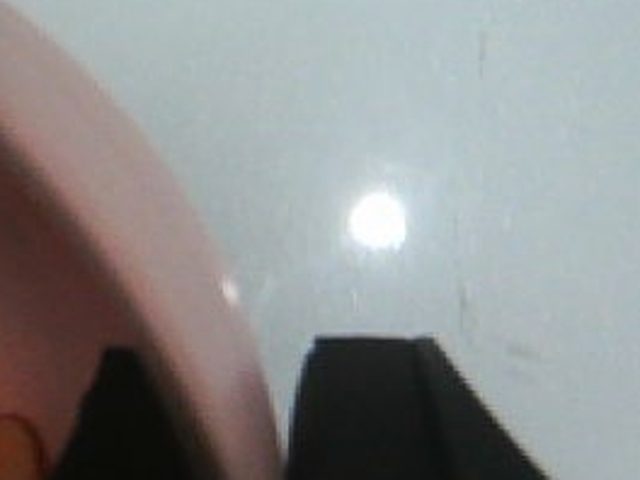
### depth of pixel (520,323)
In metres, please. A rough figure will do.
0.36

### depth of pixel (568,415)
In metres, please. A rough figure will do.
0.35

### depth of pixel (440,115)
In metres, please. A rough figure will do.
0.39

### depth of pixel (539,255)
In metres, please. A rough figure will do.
0.37

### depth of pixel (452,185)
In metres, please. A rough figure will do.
0.38

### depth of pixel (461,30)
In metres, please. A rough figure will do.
0.41

